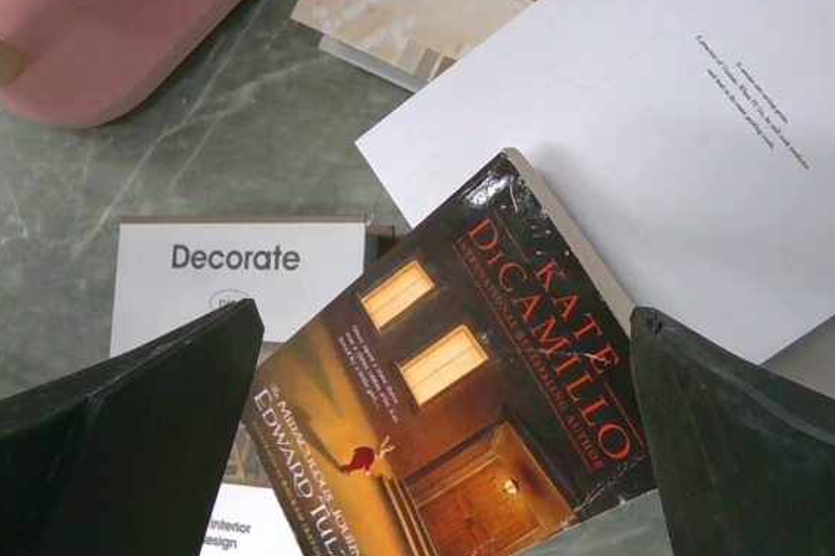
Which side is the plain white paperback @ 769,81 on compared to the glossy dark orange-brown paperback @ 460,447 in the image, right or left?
right

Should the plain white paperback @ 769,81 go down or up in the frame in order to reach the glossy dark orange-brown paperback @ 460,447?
down

